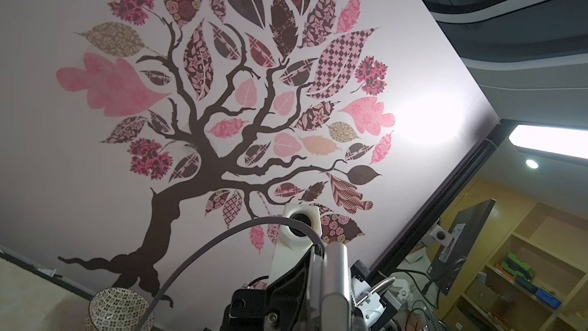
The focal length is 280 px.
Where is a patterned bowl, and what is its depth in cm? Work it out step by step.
Position in the image: (116, 309)
Opposite edges: (89, 305), (132, 330)
Size in pixels = √((132 − 89)² + (330 − 305)²) = 50 px
Actual size ≈ 8.4 cm
Depth = focal length × actual size ÷ size in pixels = 280 × 8.4 ÷ 50 = 47.0 cm
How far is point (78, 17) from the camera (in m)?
0.51
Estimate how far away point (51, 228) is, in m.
0.58
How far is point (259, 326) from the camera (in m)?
0.18
